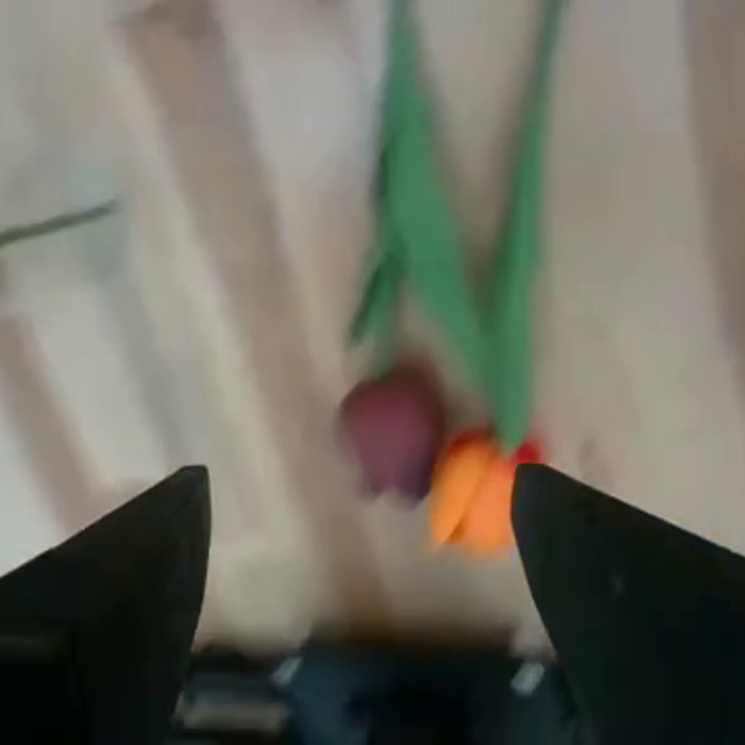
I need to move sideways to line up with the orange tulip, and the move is 5 cm right.
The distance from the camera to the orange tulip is 24 cm.
